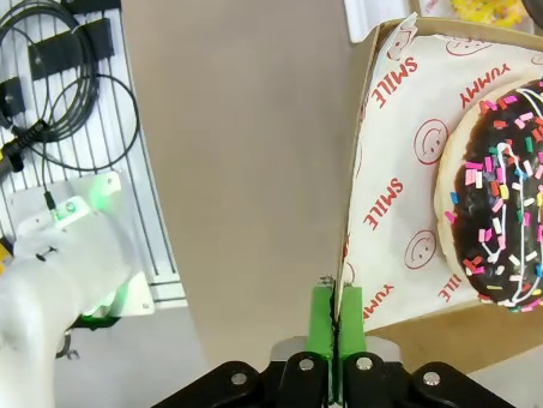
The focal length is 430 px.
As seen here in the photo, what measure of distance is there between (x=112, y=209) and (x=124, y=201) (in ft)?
0.08

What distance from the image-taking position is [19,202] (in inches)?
25.81

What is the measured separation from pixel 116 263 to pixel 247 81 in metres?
0.36

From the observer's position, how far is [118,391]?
1.73 m

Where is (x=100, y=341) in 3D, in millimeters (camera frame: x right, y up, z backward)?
(-726, -569, -1666)

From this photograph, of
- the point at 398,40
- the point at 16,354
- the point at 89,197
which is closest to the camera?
the point at 398,40

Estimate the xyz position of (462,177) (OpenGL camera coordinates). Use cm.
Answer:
(7.1, 1.0, -15.1)

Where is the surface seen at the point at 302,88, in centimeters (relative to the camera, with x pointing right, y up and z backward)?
(3.1, 12.1, -44.4)

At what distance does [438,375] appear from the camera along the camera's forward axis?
3.62 inches

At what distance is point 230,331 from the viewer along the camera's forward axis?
1.740 feet

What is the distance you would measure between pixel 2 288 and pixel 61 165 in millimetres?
265

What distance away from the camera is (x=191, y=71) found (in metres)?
0.45

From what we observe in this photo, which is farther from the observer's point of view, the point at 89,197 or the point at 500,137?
the point at 89,197

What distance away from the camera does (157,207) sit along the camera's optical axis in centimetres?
65.7

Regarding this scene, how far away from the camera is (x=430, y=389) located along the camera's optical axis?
0.289ft

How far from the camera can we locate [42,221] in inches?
25.21

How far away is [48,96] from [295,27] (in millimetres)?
409

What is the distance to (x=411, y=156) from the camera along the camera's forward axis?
0.527 ft

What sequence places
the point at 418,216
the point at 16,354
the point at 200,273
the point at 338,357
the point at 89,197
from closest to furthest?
the point at 338,357 < the point at 418,216 < the point at 16,354 < the point at 200,273 < the point at 89,197

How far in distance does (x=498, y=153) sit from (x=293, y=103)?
1.060 feet

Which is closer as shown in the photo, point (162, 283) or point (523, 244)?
point (523, 244)

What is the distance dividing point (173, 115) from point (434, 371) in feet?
1.39
